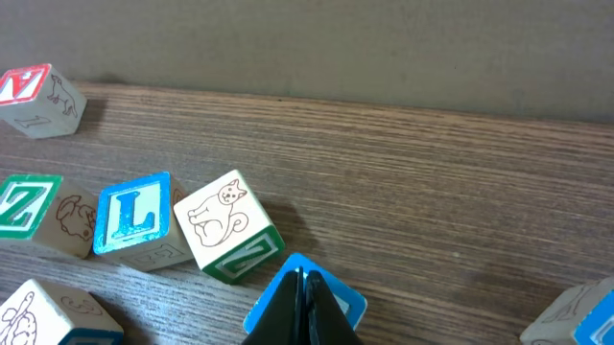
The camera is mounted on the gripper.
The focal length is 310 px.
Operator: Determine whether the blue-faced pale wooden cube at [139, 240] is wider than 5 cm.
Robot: no
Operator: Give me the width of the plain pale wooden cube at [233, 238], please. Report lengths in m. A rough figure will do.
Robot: 0.03 m
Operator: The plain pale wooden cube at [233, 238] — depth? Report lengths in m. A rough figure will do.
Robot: 0.12 m
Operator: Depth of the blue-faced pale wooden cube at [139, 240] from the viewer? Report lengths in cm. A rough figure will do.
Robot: 12 cm
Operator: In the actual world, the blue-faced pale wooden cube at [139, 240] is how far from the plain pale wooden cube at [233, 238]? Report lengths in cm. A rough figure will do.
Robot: 4 cm
